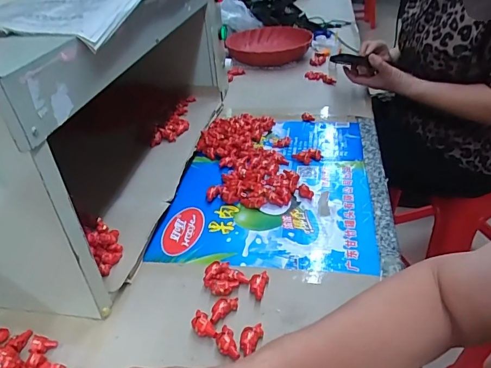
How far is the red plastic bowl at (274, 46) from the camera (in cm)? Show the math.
Endpoints: (225, 45), (310, 45)
Real size ≈ 25.4 cm
Size in the image = 310 - 225 = 85 px
Focal length ≈ 400 px
Depth = focal length * real size / size in the image = 400 * 25.4 / 85 = 119.5 cm
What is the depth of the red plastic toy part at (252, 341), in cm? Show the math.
Endpoints: (261, 324), (243, 355)
Real size ≈ 3.6 cm
Size in the image = sqrt((261 - 243)^2 + (355 - 324)^2) = 36 px
Depth = focal length * real size / size in the image = 400 * 3.6 / 36 = 40.0 cm
